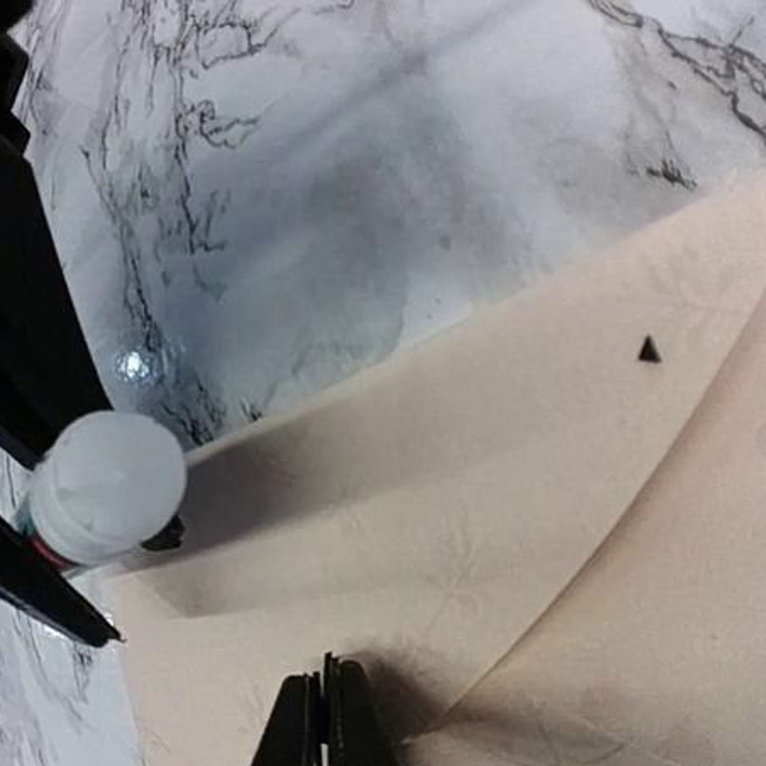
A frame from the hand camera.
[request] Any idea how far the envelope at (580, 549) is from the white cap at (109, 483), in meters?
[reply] about 0.063 m
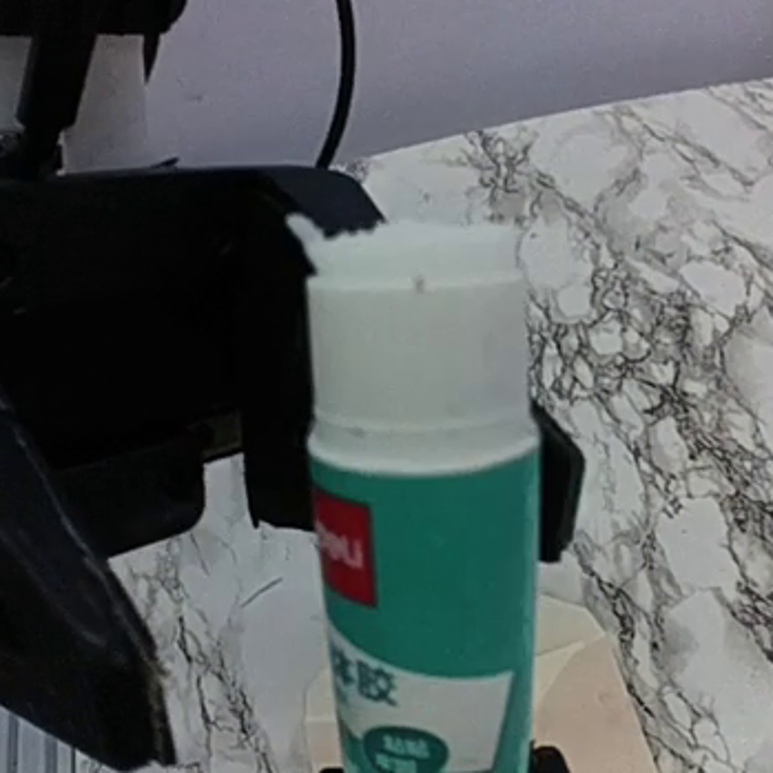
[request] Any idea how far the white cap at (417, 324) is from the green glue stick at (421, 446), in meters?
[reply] about 0.009 m
